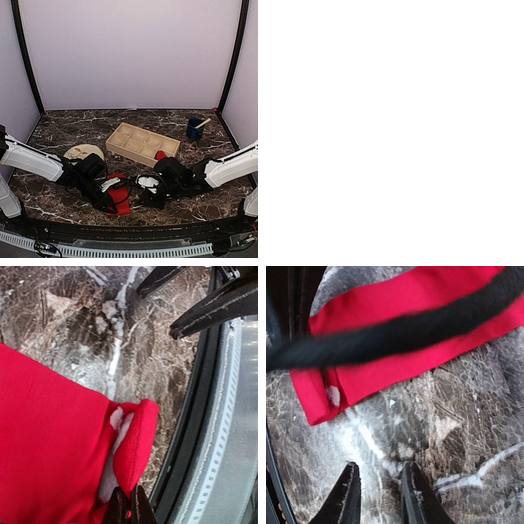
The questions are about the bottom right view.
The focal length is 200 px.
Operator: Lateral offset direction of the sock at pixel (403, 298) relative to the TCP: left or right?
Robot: right
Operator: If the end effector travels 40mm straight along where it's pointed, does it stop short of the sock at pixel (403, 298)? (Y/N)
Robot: Y
